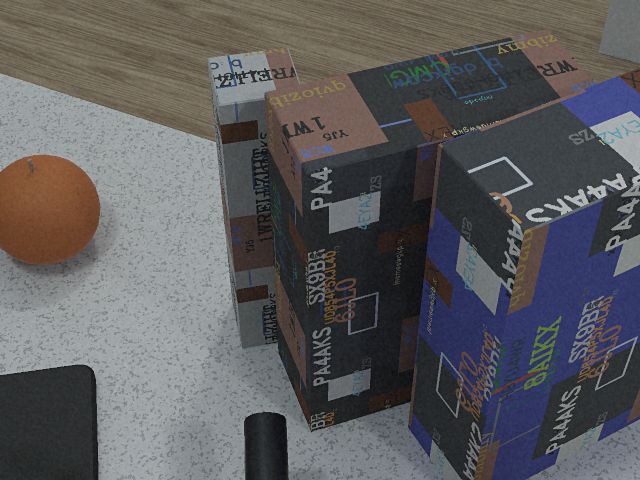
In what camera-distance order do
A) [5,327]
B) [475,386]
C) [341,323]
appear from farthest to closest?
[5,327] → [341,323] → [475,386]

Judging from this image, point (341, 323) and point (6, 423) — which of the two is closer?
point (341, 323)

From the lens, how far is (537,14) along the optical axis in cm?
204.8

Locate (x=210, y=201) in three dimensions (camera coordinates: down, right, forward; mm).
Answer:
(-28, -79, 732)

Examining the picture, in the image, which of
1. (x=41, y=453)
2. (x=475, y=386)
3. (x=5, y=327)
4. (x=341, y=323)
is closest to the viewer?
(x=475, y=386)

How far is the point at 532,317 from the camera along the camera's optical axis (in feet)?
1.479

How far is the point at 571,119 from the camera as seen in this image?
449mm

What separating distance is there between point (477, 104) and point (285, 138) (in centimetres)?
9.3

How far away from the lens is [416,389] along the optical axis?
0.564m

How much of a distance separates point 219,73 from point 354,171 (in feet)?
0.341

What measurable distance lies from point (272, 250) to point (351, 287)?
81mm

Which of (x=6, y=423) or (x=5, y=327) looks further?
(x=5, y=327)

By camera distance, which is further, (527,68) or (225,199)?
(225,199)

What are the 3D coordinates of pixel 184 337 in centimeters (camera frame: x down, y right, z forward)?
(6.2, -8.6, 64.6)

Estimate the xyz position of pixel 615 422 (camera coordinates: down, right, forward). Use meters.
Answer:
(0.105, 0.171, 0.585)

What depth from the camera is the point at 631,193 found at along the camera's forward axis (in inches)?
16.64

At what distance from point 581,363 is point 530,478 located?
0.100 m

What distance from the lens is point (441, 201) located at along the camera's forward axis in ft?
1.494

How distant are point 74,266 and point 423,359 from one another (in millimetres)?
271

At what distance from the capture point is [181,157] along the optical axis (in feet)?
2.510

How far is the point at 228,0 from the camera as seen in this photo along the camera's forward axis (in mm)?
2086

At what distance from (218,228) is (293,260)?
20.1cm

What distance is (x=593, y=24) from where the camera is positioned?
2.023m
